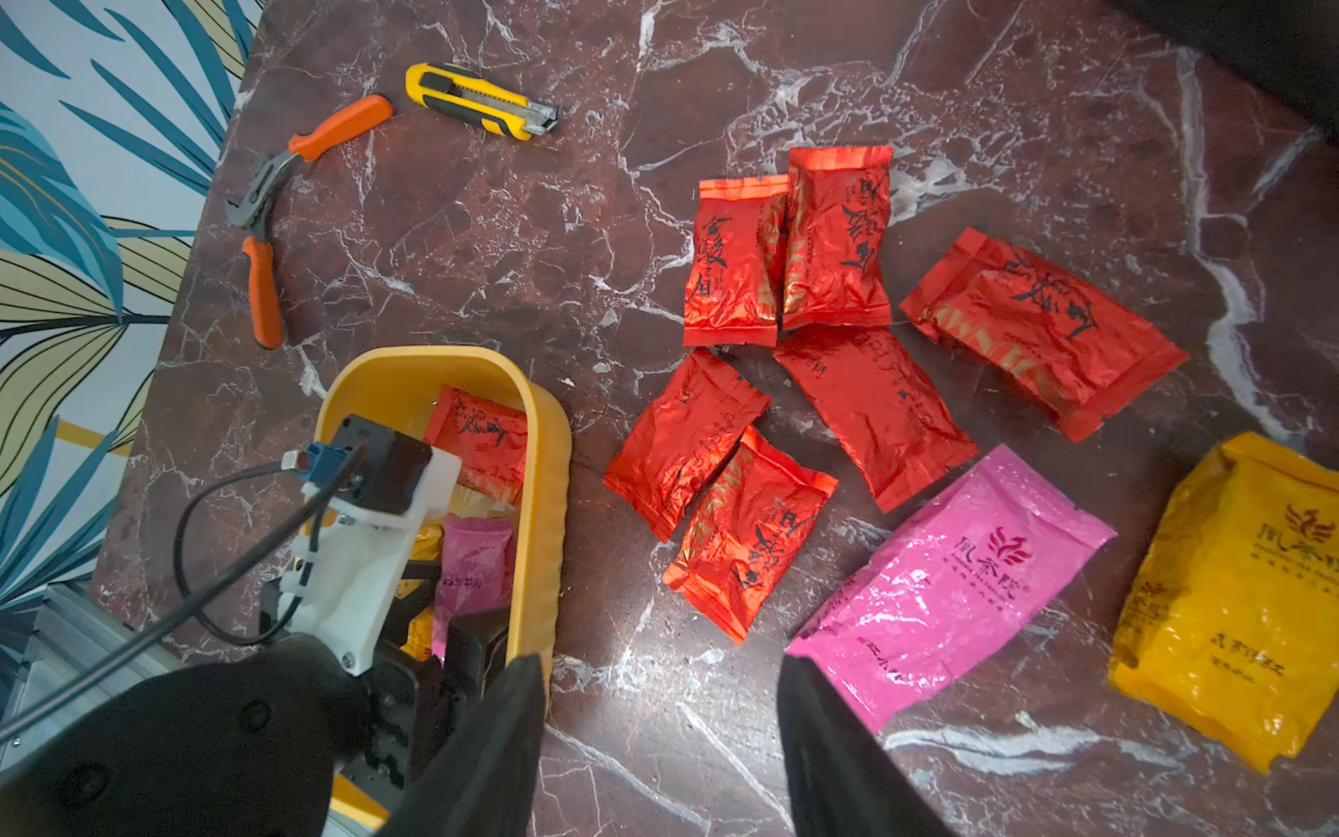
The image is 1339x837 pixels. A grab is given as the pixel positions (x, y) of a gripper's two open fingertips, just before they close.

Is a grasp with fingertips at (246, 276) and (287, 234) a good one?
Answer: Yes

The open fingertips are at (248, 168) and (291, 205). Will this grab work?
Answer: Yes

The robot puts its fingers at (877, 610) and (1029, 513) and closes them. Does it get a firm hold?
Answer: No

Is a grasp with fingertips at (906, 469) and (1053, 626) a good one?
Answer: Yes

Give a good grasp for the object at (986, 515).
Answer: [[861, 525], [1001, 659]]

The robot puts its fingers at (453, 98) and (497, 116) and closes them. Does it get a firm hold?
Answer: No

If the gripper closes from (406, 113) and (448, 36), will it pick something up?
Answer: No

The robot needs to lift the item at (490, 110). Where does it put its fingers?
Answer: [[471, 141], [499, 80]]

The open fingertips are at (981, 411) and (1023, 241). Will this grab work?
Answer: Yes

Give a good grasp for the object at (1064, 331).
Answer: [[960, 404], [1107, 285]]

